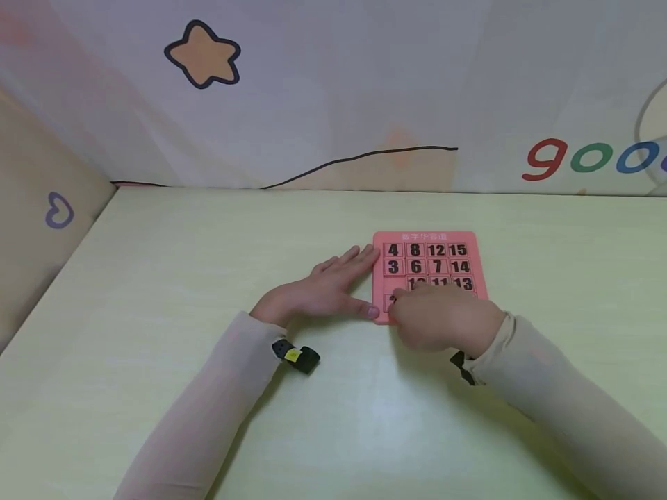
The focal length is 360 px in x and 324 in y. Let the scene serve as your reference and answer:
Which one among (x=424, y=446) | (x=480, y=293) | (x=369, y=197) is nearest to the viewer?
(x=424, y=446)

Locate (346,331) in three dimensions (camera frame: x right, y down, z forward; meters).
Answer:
(0.017, 0.117, 0.460)

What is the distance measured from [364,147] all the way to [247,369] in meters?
0.399

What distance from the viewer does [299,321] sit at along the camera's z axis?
469mm

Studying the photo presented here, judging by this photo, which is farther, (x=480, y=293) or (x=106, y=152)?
(x=106, y=152)

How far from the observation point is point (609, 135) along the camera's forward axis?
482 mm

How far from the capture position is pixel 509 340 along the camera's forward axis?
0.280 metres

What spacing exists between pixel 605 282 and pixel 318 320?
0.390 m

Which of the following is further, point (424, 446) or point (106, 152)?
point (106, 152)

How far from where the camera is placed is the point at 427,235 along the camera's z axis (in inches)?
20.94

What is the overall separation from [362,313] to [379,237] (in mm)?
145

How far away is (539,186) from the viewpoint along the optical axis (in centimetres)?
55.9

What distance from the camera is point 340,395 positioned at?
416 mm

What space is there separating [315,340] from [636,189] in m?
0.579

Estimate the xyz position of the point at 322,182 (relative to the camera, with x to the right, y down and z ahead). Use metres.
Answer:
(-0.017, -0.131, 0.628)

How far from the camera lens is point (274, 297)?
1.367 ft

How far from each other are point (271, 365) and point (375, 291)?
17.4cm

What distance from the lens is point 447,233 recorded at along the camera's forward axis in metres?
0.532

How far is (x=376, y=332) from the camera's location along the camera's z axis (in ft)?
1.499

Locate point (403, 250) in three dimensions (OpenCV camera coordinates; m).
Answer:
(0.104, 0.001, 0.519)

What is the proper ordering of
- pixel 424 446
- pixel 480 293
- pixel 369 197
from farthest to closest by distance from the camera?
pixel 369 197, pixel 480 293, pixel 424 446

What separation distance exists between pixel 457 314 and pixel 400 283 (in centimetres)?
17.9
